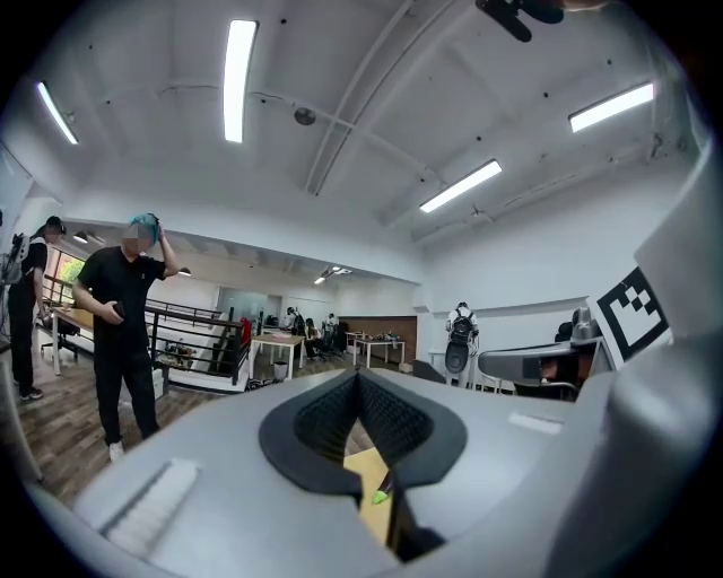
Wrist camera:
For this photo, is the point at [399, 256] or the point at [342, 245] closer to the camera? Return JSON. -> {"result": "point at [342, 245]"}
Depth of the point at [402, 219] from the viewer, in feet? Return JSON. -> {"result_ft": 11.2}
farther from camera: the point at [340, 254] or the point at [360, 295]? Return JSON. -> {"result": "point at [360, 295]"}
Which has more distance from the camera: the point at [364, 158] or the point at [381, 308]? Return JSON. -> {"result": "point at [381, 308]"}
